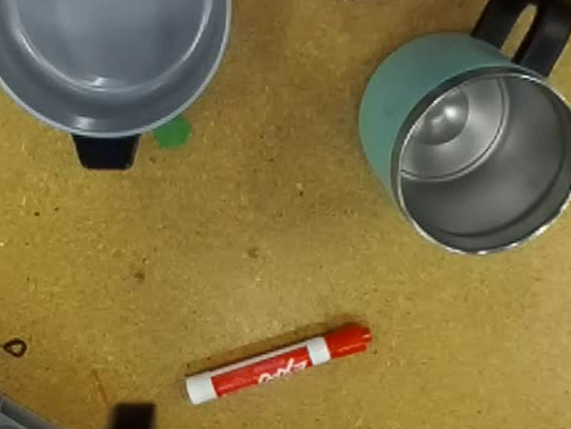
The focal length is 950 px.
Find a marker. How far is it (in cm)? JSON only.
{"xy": [342, 343], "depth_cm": 59.4}
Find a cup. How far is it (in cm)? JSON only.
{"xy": [469, 129], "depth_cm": 53.0}
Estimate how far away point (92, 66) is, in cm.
52.0
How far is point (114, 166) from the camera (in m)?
0.493
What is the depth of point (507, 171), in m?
0.497
